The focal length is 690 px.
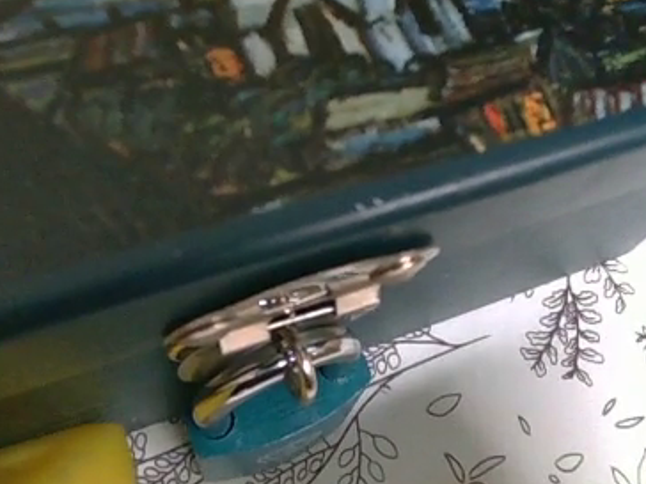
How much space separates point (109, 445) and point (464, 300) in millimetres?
56

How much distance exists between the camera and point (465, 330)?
0.124 metres

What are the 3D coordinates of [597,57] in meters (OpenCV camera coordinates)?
(0.025, -0.016, 0.059)

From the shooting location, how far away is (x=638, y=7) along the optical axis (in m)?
0.061

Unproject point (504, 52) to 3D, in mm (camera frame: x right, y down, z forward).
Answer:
(16, -17, 59)

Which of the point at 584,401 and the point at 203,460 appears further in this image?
the point at 584,401

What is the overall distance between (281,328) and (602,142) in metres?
0.038

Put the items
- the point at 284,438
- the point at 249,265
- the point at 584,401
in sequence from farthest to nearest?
the point at 584,401
the point at 284,438
the point at 249,265

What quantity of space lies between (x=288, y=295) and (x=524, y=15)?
33 mm

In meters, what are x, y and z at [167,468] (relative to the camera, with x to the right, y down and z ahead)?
(-0.024, 0.035, 0.111)

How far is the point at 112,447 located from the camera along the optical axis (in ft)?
0.302

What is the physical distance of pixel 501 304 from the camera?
0.126 metres

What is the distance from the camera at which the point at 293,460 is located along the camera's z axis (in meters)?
0.113

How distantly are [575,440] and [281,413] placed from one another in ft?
0.182

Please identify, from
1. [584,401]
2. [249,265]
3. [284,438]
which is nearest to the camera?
[249,265]

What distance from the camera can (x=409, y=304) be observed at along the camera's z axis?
0.097 metres

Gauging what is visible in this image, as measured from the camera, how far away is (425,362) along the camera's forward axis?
0.397 ft

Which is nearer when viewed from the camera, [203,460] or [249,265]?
[249,265]

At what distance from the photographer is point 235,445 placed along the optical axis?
96mm

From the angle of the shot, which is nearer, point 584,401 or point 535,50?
point 535,50

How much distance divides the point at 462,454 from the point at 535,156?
73 millimetres

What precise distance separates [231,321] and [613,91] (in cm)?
4.0

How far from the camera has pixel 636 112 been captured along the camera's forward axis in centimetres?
5.8
